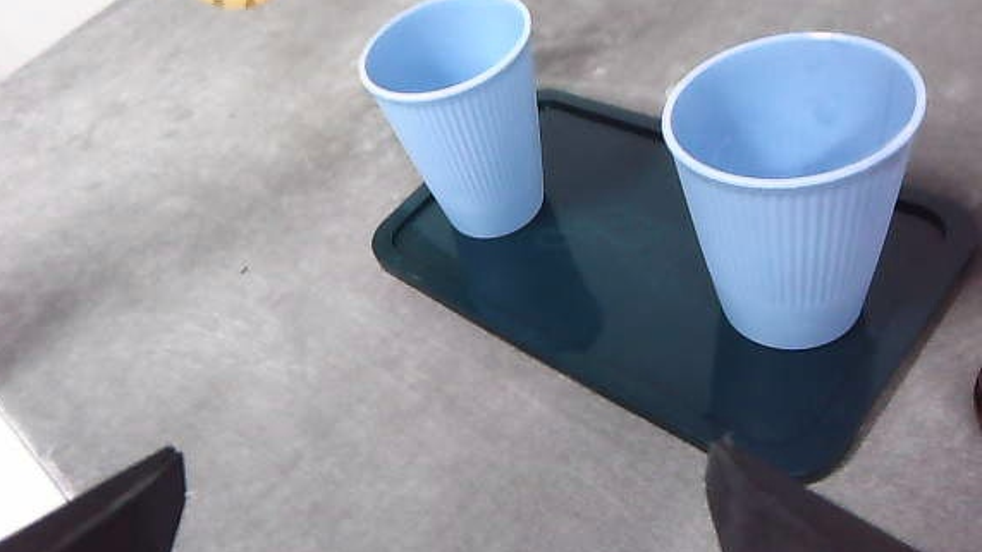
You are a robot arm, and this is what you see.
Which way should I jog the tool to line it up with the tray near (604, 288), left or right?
I'd say right.
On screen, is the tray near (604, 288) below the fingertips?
No.
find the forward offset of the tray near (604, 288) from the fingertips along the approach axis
0.249 metres in the pointing direction.
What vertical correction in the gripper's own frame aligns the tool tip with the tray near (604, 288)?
Move 0.068 metres down.
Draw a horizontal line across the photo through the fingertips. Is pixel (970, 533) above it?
No.
